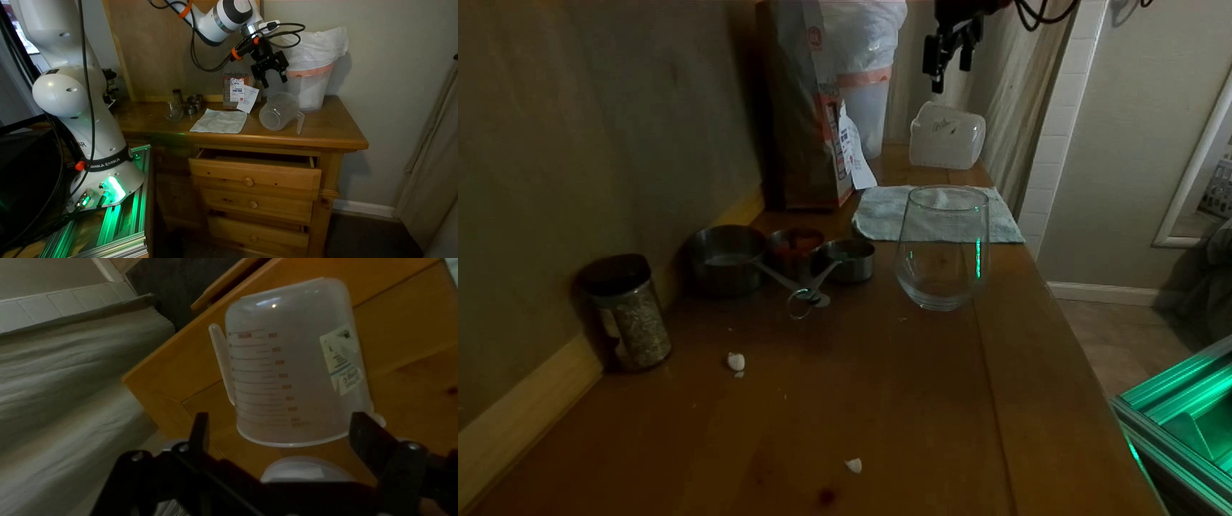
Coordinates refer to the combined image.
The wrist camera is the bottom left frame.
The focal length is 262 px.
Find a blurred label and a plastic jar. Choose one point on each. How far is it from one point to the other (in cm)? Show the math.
Blurred label: at (341, 359), depth ≈ 20.2 cm
Plastic jar: at (293, 401), depth ≈ 20.8 cm
Gap in the image plane ≈ 4.8 cm
Depth gap = 20.8 - 20.2 = 0.6 cm
Total distance = √(gap in the image plane² + depth gap²) = √(4.8² + 0.6²) = 4.8 cm
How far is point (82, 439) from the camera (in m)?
0.76
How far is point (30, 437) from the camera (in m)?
0.70
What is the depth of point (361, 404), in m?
0.22
